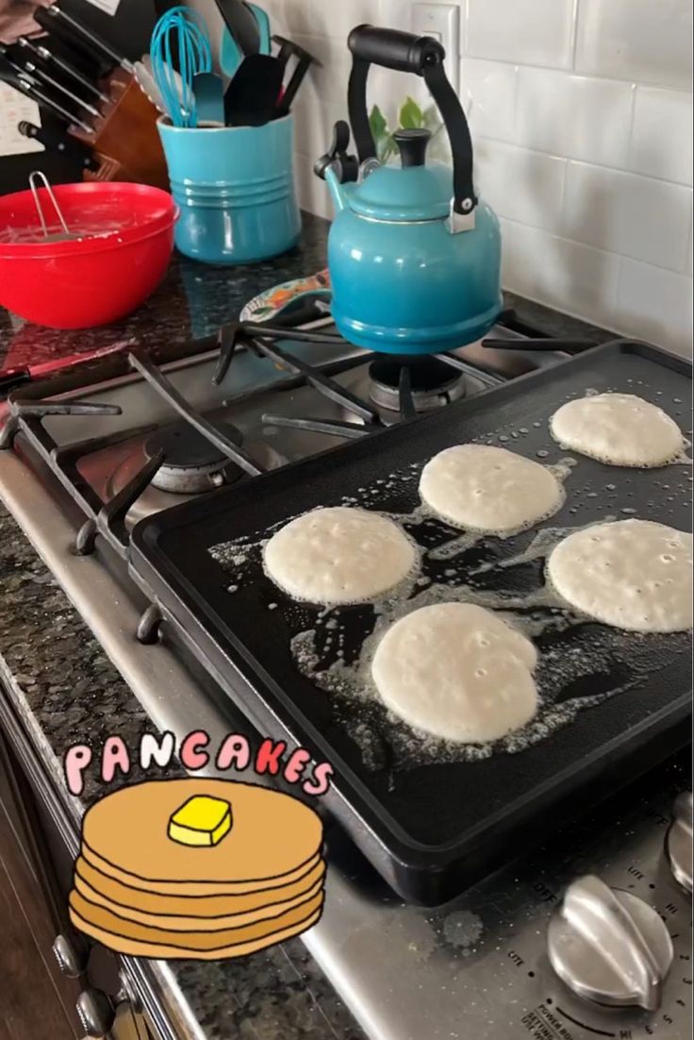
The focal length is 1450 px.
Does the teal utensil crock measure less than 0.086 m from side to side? no
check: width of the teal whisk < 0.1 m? yes
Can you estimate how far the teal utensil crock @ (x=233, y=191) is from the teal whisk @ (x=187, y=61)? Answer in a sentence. They're about 0.2 m apart.
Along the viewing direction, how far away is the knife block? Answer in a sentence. It's 1.8 m away.
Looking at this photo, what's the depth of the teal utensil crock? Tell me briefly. Approximately 1.6 m.
